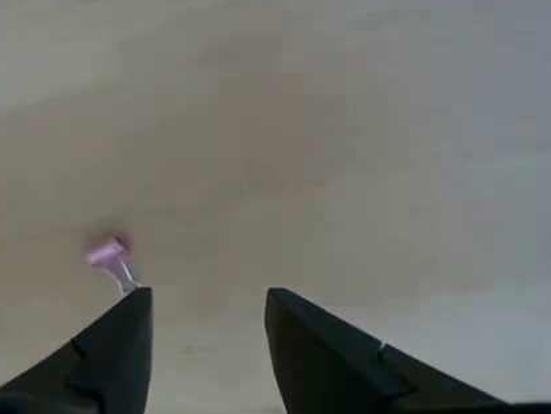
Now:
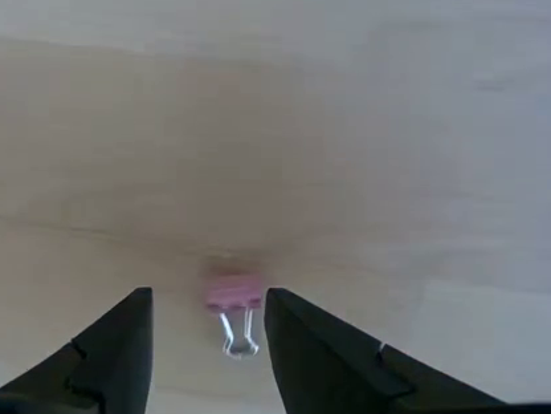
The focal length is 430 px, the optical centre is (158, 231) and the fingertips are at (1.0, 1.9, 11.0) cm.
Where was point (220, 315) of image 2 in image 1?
[104, 269]
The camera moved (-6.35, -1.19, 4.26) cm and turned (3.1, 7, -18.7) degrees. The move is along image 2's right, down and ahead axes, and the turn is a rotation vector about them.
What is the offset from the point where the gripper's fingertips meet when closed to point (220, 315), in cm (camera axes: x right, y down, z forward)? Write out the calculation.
In image 1: (104, 269)
Lens distortion: small
Without the rotation = (104, 269) rotated by (-3.1, -7, 18.7) degrees = (36, 265)
Shift in x = 36 - 220 = -184 px
Pixels from centre = 36 - 158 = -122 px
Depth = (focal length · move right - pixels from centre · move ahead) / shift = (430 · (-6.35) - (-122) · 4.26) / (-184) = (-2730.5 - (-519.72)) / (-184) = -2210.78 / (-184) = 12.0 cm
Right of the camera = (x - centre x) · depth / focal length = (220 - 158) · 12.0 / 430 = 1.7 cm
Down from the camera = (y - centre y) · depth / focal length = (315 - 231) · 12.0 / 430 = 2.3 cm
From the fingertips = (right, down, depth) - fingertips = (1.7, 2.3, 12.0) - (1.0, 1.9, 11.0) = (0.7, 0.4, 1.0) cm
Between the fingers? maybe
